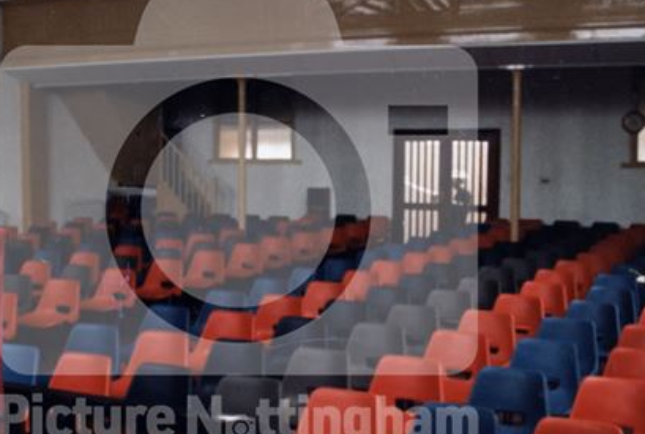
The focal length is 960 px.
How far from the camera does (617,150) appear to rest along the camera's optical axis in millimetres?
14990

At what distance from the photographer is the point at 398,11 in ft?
39.3

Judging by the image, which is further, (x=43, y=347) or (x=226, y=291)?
(x=226, y=291)

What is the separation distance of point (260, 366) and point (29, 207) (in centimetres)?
886

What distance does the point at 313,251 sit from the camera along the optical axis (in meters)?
11.3

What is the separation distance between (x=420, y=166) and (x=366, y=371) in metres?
10.5

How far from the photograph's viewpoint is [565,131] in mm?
15377

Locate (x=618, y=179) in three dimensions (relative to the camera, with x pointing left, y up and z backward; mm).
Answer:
(-4462, 577, -15008)

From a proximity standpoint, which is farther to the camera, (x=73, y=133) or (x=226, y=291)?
(x=73, y=133)

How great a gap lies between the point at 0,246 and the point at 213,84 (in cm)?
1371

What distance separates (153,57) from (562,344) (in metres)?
8.55

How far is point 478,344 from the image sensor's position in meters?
5.78

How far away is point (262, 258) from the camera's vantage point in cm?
996

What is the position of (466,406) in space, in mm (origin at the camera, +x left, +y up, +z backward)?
(-598, -800, -4120)

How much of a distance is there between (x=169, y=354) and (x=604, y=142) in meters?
11.3

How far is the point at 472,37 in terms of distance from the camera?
11653 mm

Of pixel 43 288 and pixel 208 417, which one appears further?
pixel 43 288

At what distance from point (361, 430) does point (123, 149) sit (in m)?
12.7

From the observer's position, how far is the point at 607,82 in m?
15.0

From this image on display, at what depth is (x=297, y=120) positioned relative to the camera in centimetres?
1686

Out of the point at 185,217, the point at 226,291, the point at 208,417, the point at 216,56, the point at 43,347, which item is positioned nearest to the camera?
the point at 208,417

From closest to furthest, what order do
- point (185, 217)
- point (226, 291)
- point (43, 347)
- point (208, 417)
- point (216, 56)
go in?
point (208, 417) → point (43, 347) → point (226, 291) → point (216, 56) → point (185, 217)

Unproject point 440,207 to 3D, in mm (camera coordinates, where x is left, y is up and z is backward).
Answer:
(-1902, 157, -15914)
